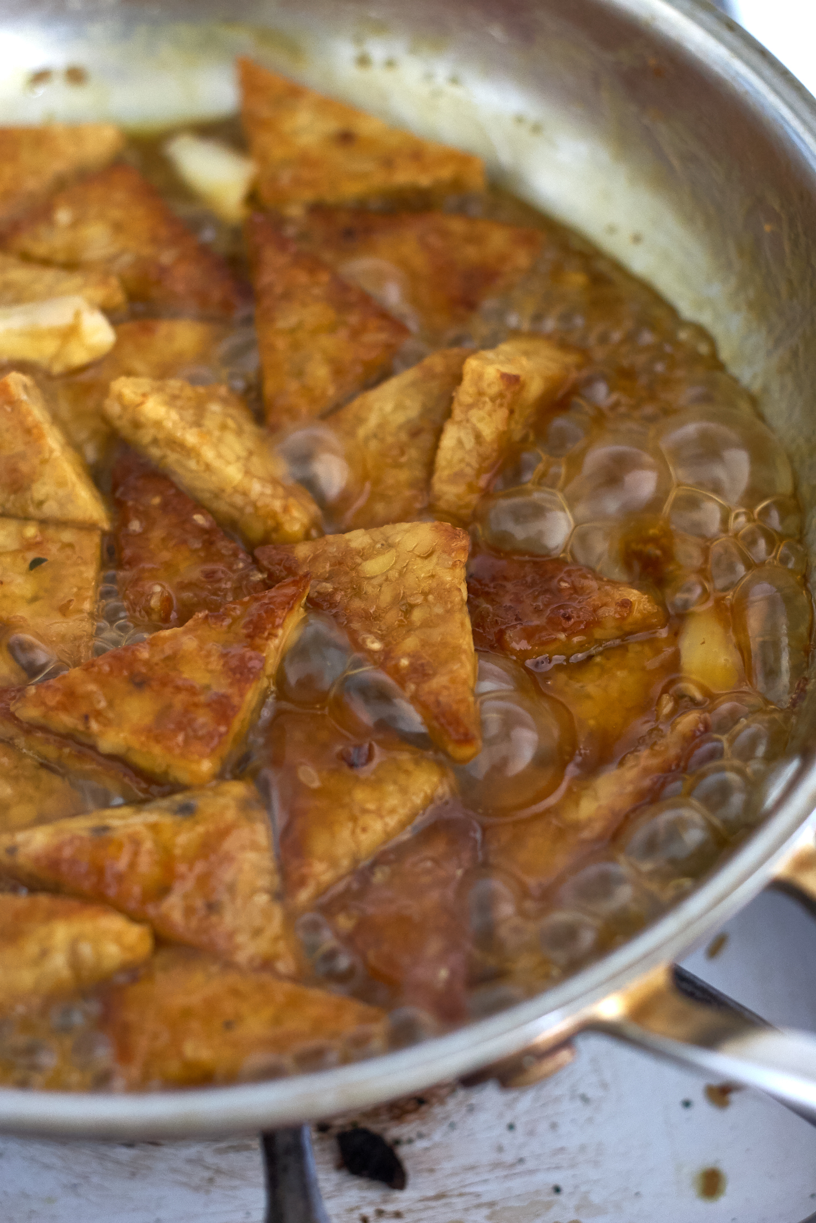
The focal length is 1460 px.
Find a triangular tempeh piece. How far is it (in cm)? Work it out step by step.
Position in the image: (174, 688)
Opposite edges: (22, 721), (301, 615)
Apparent span = sqrt((301 - 22)^2 + (721 - 615)^2) = 298 px
Actual span ≈ 6.2 cm
Distance = focal length * actual span / apparent span = 1460 * 6.2 / 298 = 30.4 cm
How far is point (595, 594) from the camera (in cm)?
32.4
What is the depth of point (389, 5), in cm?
42.4
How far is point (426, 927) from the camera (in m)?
0.293
